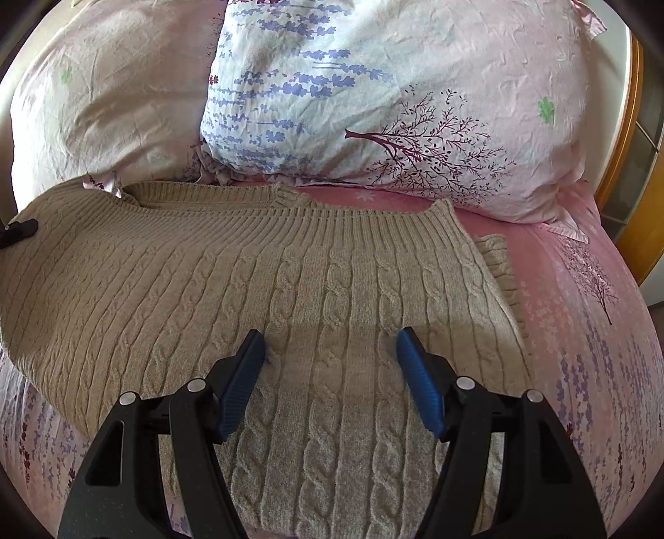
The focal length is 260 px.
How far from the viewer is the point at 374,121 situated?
0.168m

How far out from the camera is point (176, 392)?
65mm

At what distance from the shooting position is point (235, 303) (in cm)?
13.0

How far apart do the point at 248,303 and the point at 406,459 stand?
10.8 cm

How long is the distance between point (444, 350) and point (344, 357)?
1.97 inches

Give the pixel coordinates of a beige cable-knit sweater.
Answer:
(291, 290)

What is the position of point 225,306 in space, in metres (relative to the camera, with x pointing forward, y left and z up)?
(0.128, 0.057, -0.020)

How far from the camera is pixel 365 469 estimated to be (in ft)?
0.261

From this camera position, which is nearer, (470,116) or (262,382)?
(262,382)

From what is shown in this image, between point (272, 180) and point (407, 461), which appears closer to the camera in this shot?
point (407, 461)

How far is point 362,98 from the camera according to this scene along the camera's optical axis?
6.18 inches

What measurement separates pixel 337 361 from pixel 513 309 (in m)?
0.112

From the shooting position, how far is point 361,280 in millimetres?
143

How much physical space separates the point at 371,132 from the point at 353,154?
0.083 feet

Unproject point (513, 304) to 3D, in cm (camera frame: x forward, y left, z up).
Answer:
(12.9, -11.4, -2.2)

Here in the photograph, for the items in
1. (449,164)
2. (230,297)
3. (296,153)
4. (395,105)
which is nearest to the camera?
(230,297)

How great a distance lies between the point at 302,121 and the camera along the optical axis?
17.7cm

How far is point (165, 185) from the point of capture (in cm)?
22.1
